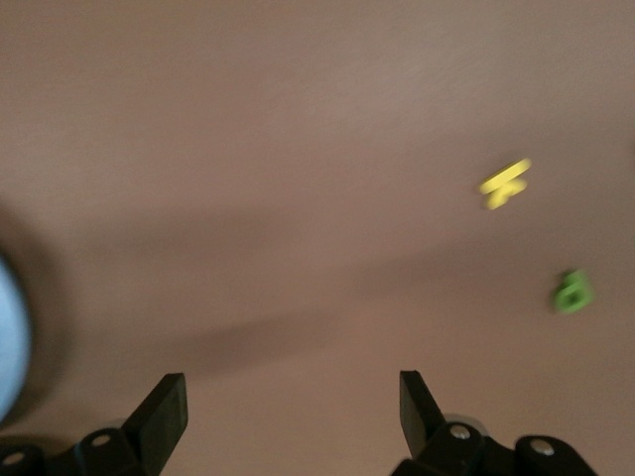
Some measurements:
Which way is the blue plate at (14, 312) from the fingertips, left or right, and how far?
Left: 187 mm.
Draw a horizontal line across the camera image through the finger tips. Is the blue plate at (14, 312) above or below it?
Above.
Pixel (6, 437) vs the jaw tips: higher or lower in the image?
Lower.
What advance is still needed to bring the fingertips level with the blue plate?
86 mm.
